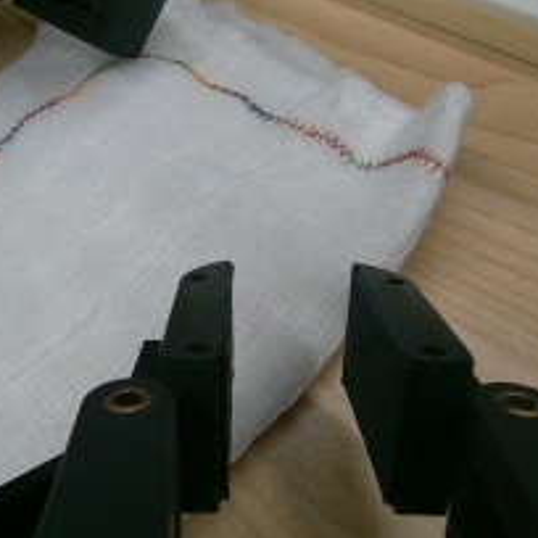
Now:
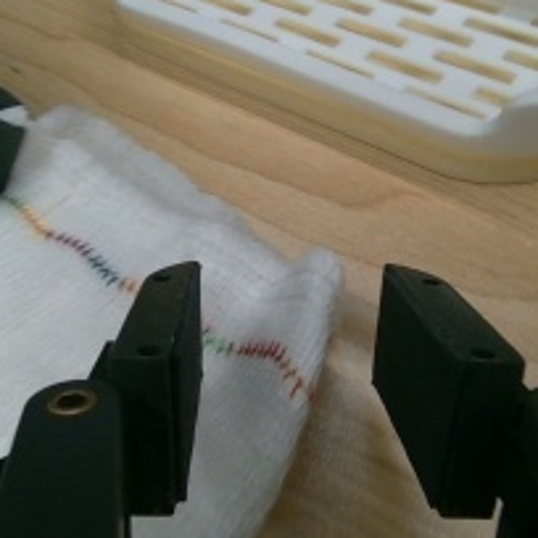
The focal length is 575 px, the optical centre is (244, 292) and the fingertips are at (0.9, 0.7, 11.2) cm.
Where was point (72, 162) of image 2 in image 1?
[230, 38]
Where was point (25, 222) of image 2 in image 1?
[192, 77]
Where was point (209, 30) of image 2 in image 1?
out of view
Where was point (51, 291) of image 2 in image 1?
[220, 123]
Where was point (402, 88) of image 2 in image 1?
out of view
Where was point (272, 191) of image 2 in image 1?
[396, 73]
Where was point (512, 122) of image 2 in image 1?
out of view
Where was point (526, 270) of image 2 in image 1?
out of view
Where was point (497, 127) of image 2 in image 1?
out of view
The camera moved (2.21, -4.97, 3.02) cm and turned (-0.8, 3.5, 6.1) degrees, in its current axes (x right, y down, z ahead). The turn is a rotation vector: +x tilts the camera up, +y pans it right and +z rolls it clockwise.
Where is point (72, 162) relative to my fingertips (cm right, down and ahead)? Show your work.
Same point in image 1: (230, 38)
Lens distortion: small
Without the rotation = (230, 38) rotated by (0.8, -3.5, -6.1) degrees = (167, 32)
Shift in y = 32 - 162 = -130 px
Pixels from centre = 32 - 292 = -260 px
Depth = (focal length * move down - pixels from centre * move ahead) / shift = (575 * (-4.97) - (-260) * 3.02) / (-130) = (-2857.75 - (-785.2)) / (-130) = -2072.55 / (-130) = 15.9 cm
Right of the camera = (x - centre x) * depth / focal length = (72 - 244) * 15.9 / 575 = -4.8 cm
Down from the camera = (y - centre y) * depth / focal length = (162 - 292) * 15.9 / 575 = -3.6 cm
From the fingertips = (right, down, depth) - fingertips = (-4.8, -3.6, 15.9) - (0.9, 0.7, 11.2) = (-5.7, -4.3, 4.7) cm
If I closed now, would that point be between the fingertips? no
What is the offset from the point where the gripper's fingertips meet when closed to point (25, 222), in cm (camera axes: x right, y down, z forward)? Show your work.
Same point in image 1: (192, 77)
Lens distortion: small
Without the rotation = (192, 77) rotated by (0.8, -3.5, -6.1) degrees = (133, 75)
Shift in y = 75 - 222 = -147 px
Pixels from centre = 75 - 292 = -217 px
Depth = (focal length * move down - pixels from centre * move ahead) / shift = (575 * (-4.97) - (-217) * 3.02) / (-147) = (-2857.75 - (-655.34)) / (-147) = -2202.41 / (-147) = 15.0 cm
Right of the camera = (x - centre x) * depth / focal length = (25 - 244) * 15.0 / 575 = -5.7 cm
Down from the camera = (y - centre y) * depth / focal length = (222 - 292) * 15.0 / 575 = -1.8 cm
From the fingertips = (right, down, depth) - fingertips = (-5.7, -1.8, 15.0) - (0.9, 0.7, 11.2) = (-6.6, -2.5, 3.8) cm
If I closed now, would that point be between the fingertips? no
